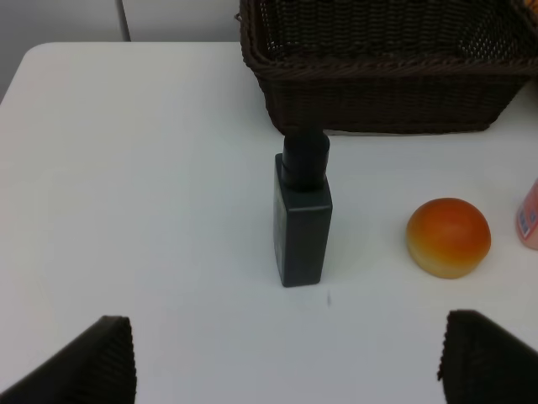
Estimate how far the dark green rectangular pump bottle seen at (303,215) sits to the left or right of the gripper tips. -> 1.8 cm to the right
Moving forward 50 cm along where it's aimed, does the hand stay short of the dark green rectangular pump bottle seen at (303,215)? -> no
